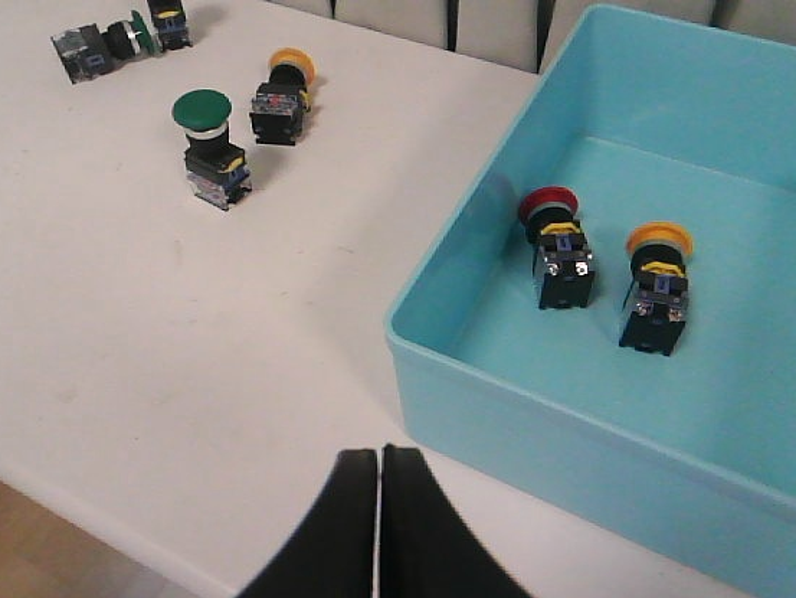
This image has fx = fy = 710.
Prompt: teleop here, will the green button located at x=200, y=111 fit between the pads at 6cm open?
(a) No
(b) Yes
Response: (b) Yes

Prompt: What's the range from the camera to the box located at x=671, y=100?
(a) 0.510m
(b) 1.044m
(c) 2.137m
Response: (a) 0.510m

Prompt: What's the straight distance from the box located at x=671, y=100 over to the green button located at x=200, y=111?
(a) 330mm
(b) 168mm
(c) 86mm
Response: (a) 330mm

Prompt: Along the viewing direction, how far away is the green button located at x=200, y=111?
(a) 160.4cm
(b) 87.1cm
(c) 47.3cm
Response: (c) 47.3cm

